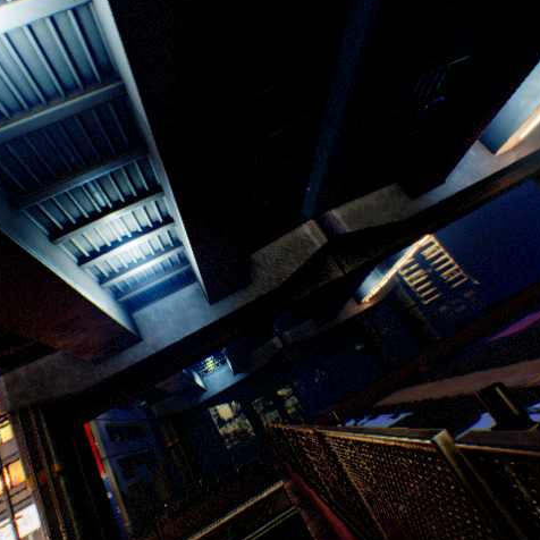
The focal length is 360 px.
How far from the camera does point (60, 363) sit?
14.7 m

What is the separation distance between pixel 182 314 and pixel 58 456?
7.39m

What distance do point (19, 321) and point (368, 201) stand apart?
15646 millimetres

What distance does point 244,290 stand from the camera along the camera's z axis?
16.4 meters

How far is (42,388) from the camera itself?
14283mm

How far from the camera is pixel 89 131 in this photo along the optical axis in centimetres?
752

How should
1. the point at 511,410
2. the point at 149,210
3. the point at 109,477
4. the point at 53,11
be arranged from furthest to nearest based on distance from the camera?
the point at 109,477
the point at 149,210
the point at 53,11
the point at 511,410

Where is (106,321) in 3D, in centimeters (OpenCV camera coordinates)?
(-569, 177, 1204)

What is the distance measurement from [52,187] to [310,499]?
9867 mm

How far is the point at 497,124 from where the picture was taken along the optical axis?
19.0 m

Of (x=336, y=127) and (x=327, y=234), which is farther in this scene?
(x=327, y=234)

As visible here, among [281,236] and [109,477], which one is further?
[109,477]

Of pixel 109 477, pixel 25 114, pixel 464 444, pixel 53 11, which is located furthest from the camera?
pixel 109 477

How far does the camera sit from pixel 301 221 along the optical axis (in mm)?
23124

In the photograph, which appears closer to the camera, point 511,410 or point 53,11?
point 511,410

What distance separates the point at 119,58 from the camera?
5.65 meters

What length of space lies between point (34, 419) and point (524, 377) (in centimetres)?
1709

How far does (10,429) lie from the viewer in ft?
81.2

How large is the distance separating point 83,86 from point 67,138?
1.24m

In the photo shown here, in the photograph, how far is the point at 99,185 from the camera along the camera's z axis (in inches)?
346

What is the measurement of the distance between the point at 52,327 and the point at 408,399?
1465 centimetres

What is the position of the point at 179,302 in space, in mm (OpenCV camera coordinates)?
(-4128, 1440, 16033)

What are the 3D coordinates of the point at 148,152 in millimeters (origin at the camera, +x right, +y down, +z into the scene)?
(-2969, -2834, 8451)
